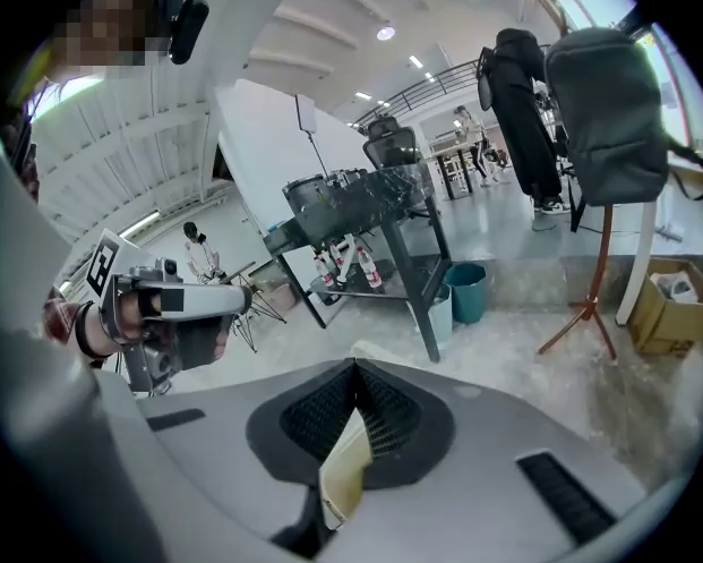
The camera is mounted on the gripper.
I'd like the distance from the camera to the bin at column 443, row 318. (in cm)
If it isn't there, say "not visible".
74
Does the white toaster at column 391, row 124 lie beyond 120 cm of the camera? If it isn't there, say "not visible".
not visible
How far away from the viewer does point column 493, row 320 sit (cm)?
77
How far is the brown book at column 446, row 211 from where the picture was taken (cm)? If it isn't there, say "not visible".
not visible
